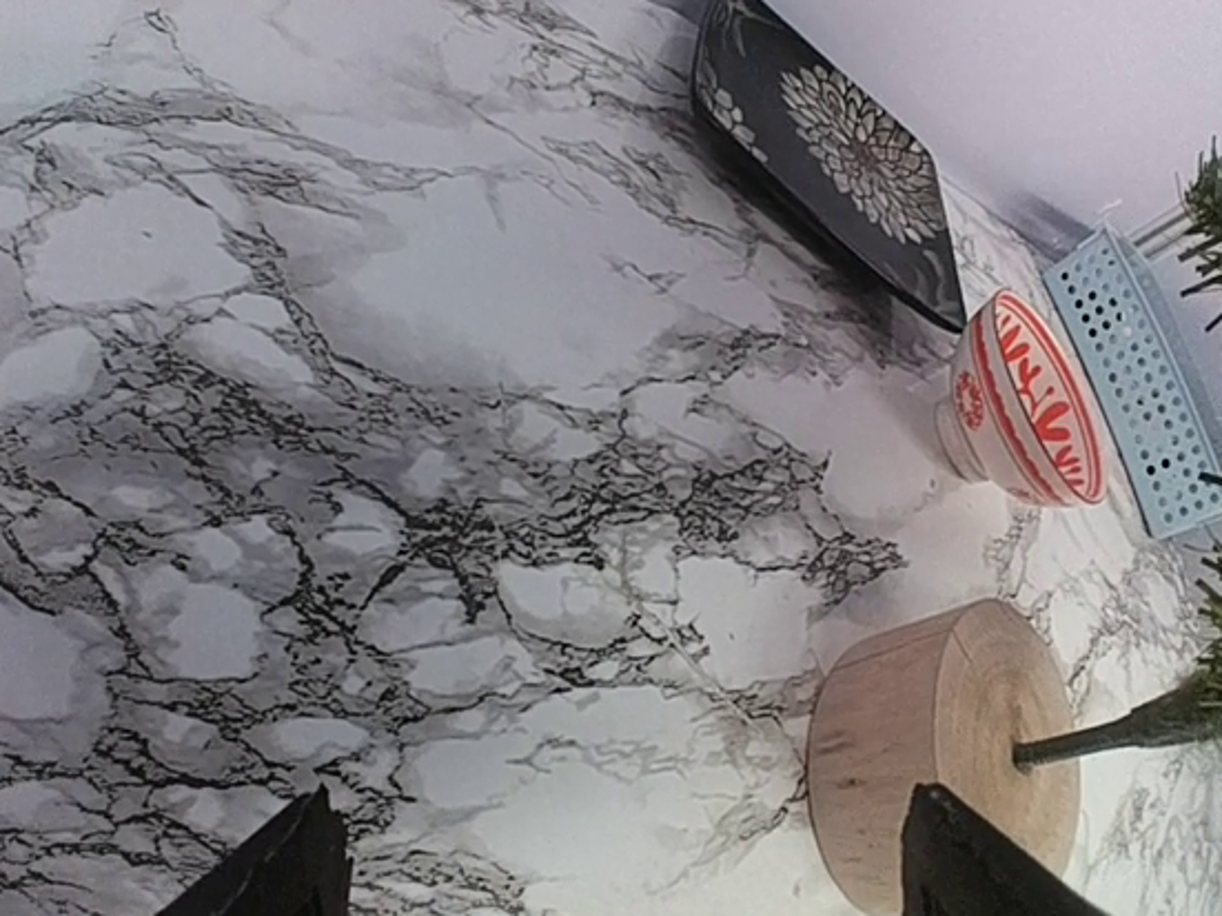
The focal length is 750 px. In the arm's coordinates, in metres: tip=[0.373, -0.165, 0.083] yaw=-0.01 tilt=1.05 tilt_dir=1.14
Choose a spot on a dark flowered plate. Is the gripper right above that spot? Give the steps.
Dark flowered plate: pixel (839, 158)
Spot straight below the gripper: (425, 824)
Gap right in the picture ~ 0.207 m
Gap up in the picture ~ 0.339 m
Picture right, in the arm's axes = (cos(yaw), sin(yaw)) = (cos(-0.01), sin(-0.01)) = (1.000, -0.010)
Picture up, in the arm's axes = (-sin(yaw), cos(yaw)) = (0.010, 1.000)
Move = gap right * picture right + gap up * picture up = 0.207 * (1.000, -0.010) + 0.339 * (0.010, 1.000) = (0.210, 0.337) m
Goal = tip + move = (0.373, -0.165) + (0.210, 0.337) = (0.583, 0.172) m
Length of the move = sqrt(0.210**2 + 0.337**2) = 0.397 m
Lined up (within 0.02 m)? 0.397 >= 0.02, so no
